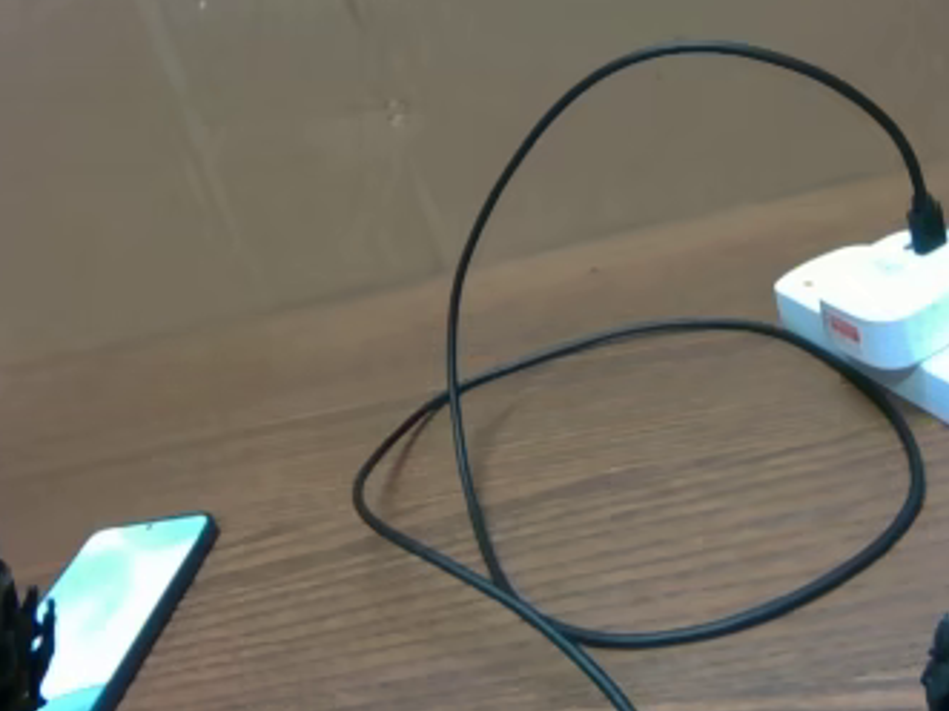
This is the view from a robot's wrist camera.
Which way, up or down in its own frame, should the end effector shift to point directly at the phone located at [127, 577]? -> Down.
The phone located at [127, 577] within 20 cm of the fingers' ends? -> No.
